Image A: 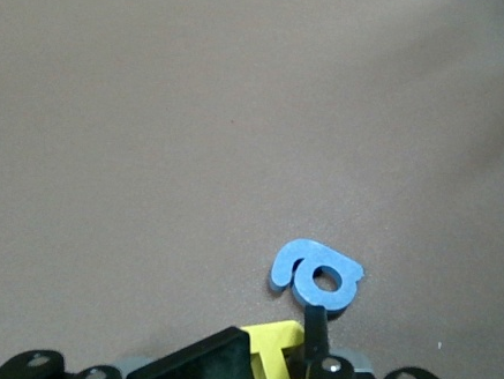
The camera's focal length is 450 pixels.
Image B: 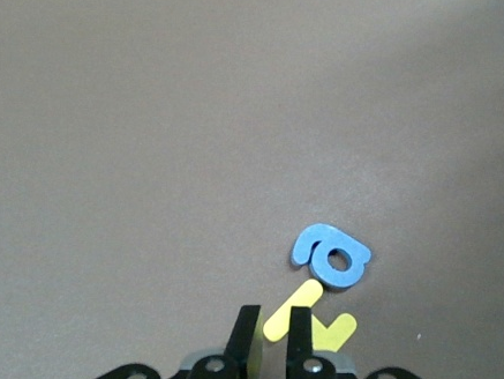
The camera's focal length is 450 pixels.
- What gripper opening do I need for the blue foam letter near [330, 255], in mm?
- 34mm
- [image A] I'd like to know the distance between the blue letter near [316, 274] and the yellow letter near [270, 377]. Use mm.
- 45mm
